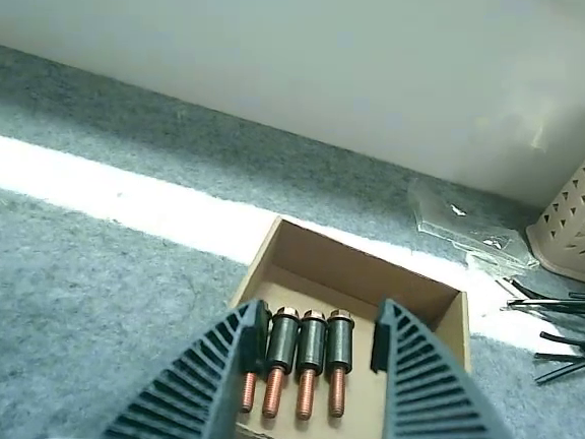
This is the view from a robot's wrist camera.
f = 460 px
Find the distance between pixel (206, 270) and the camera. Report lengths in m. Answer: About 0.346 metres
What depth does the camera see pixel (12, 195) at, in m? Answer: About 0.349 metres
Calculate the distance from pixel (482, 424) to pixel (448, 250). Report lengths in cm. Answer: About 38.3 centimetres
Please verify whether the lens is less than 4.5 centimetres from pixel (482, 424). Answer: Nope
